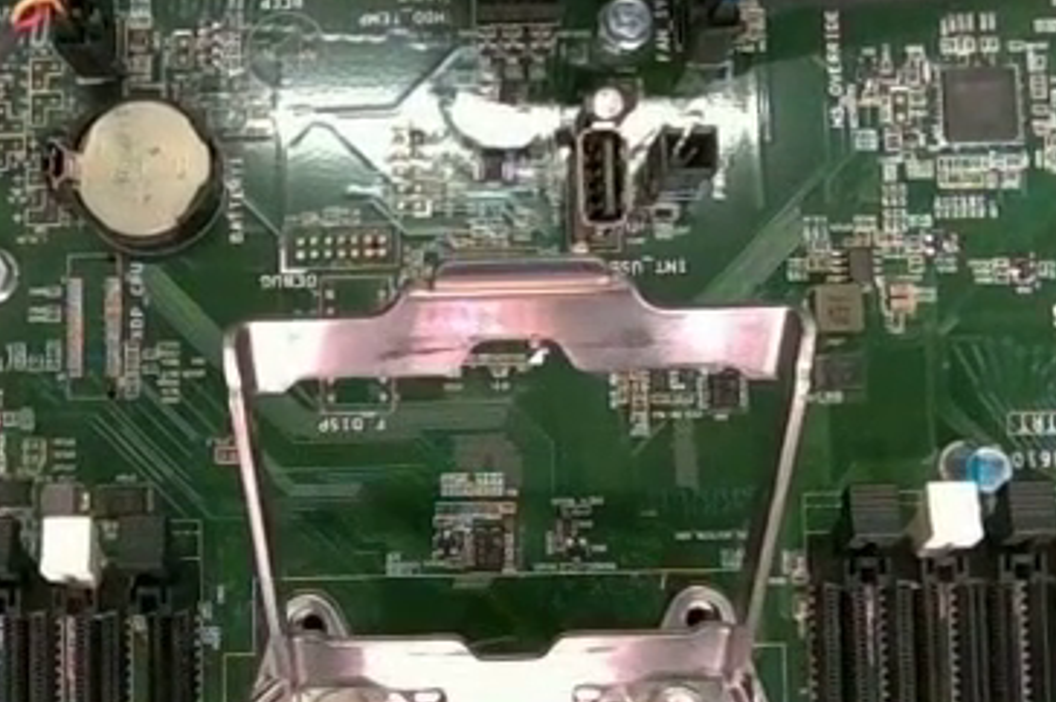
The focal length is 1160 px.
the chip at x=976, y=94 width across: 11 mm
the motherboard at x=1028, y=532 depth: 145 mm
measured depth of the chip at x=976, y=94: 168 mm
